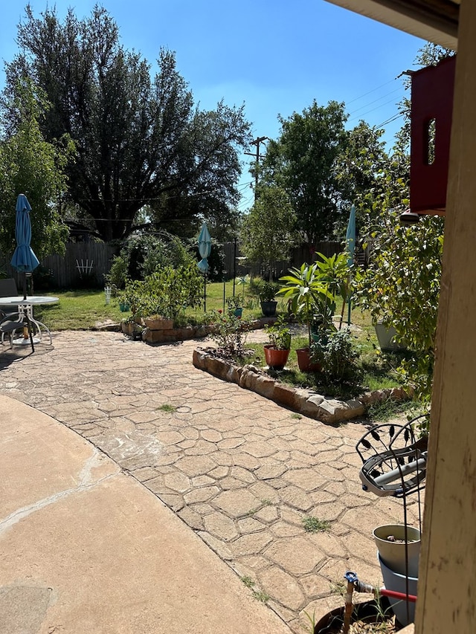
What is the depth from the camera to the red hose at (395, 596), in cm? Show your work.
Opposite edges: (379, 592), (416, 599)
True size across the line of sight ≈ 14.2 cm
Apparent size = √((416 − 379)² + (599 − 592)²) = 38 px
Focal length ≈ 430 px
Distance from the camera = focal length × true size / apparent size = 430 × 14.2 / 38 = 160.7 cm
